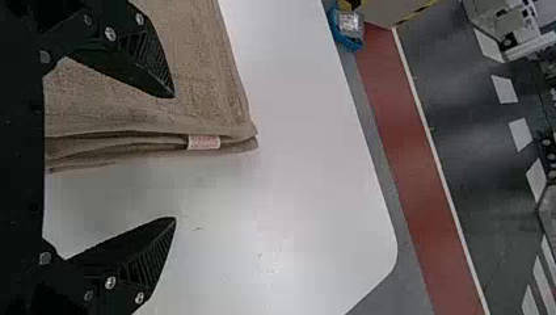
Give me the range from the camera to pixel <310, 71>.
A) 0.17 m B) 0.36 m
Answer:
B)
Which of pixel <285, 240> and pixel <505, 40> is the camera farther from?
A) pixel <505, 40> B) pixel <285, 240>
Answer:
A)
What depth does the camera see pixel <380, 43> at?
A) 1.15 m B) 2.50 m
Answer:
B)
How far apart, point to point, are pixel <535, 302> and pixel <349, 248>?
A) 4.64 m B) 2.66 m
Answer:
A)
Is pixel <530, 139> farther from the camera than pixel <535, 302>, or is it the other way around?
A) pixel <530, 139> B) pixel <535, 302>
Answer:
A)
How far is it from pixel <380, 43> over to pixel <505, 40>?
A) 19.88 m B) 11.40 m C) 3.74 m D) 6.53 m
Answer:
D)
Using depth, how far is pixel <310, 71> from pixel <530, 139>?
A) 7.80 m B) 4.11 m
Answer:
A)
